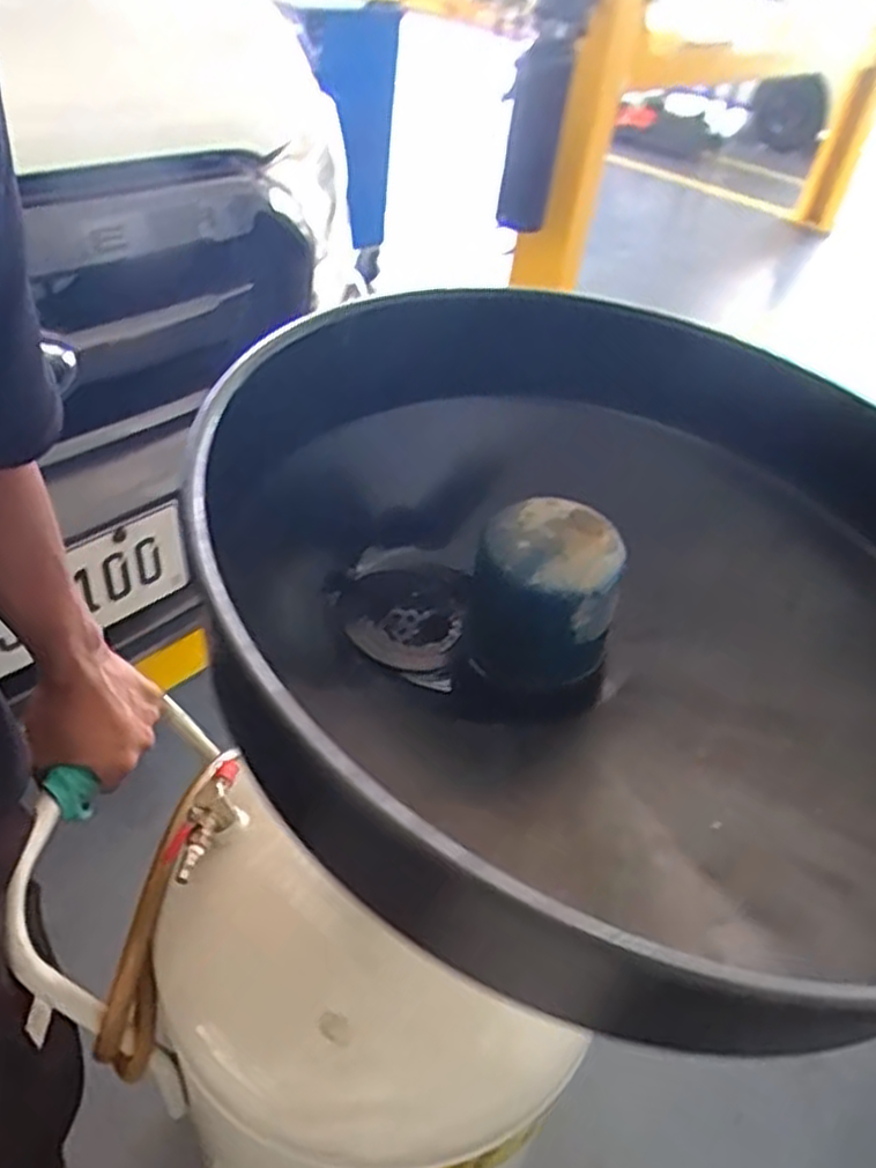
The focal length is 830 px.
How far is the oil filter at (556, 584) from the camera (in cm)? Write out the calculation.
Opposite edges: (545, 496), (545, 695)
Actual span ≈ 10.9 cm
Span in pixels = 695 - 496 = 199 px
Depth = focal length · actual span / span in pixels = 830 · 10.9 / 199 = 45.5 cm
